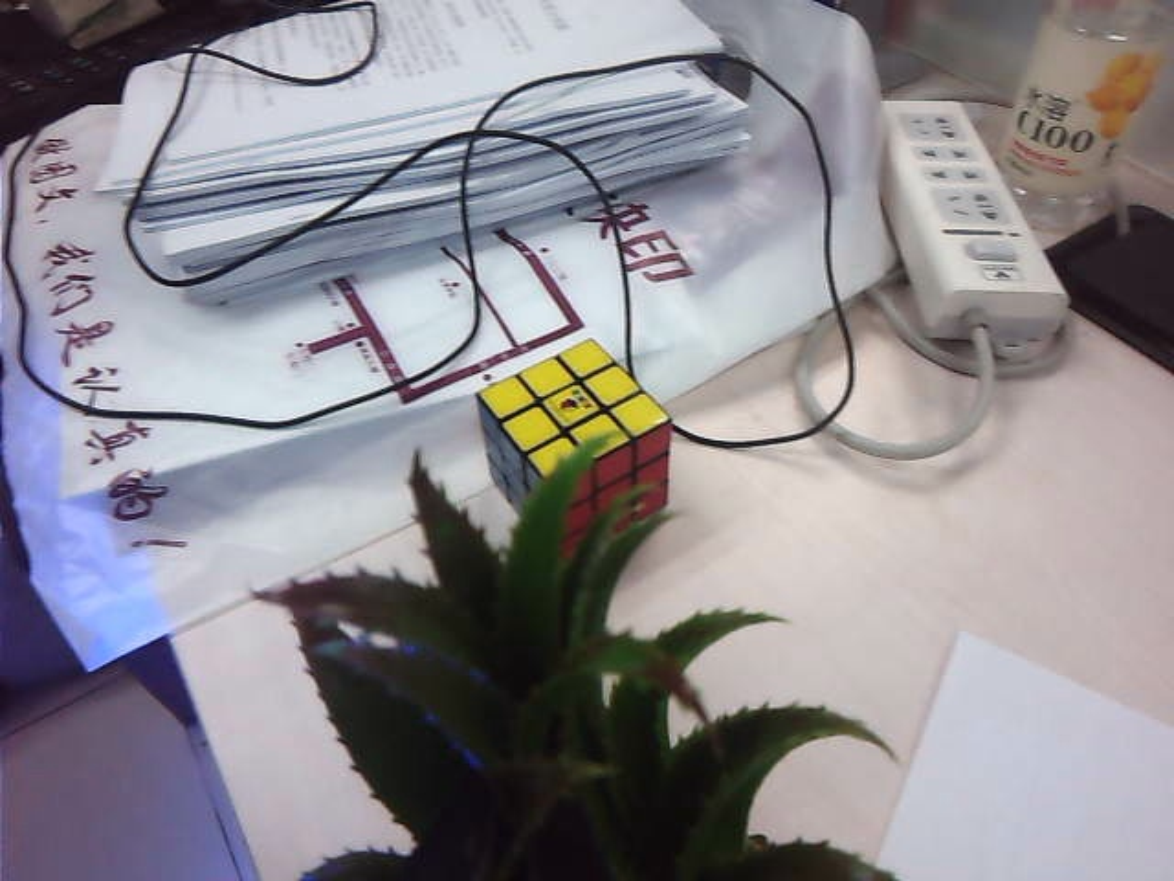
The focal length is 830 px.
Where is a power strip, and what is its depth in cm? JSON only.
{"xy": [976, 265], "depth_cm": 40.1}
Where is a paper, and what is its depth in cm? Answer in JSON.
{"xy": [1041, 780], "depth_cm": 28.6}
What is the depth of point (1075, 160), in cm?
45.7
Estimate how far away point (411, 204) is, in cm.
41.4
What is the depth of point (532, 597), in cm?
9.1
